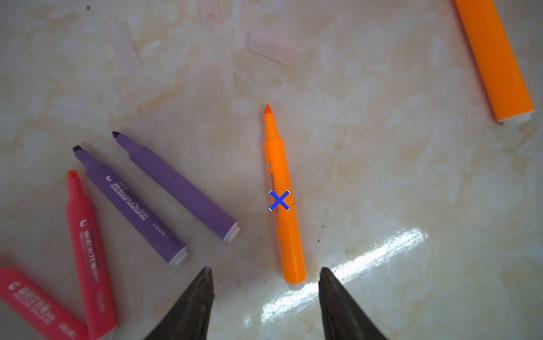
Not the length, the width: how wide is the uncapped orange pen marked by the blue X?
16 millimeters

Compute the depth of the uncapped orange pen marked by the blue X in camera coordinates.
135 millimeters

